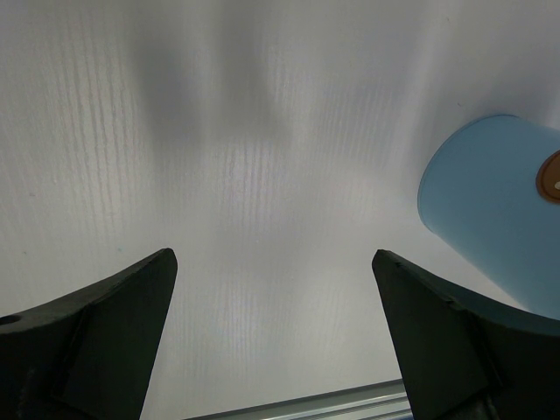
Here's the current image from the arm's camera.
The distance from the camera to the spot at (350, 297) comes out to 29.5 cm.
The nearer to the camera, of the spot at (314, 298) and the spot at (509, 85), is the spot at (509, 85).
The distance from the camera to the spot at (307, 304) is 28.5 cm.
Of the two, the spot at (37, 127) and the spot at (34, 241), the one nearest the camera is the spot at (37, 127).
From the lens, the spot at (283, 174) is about 22.0 cm away.
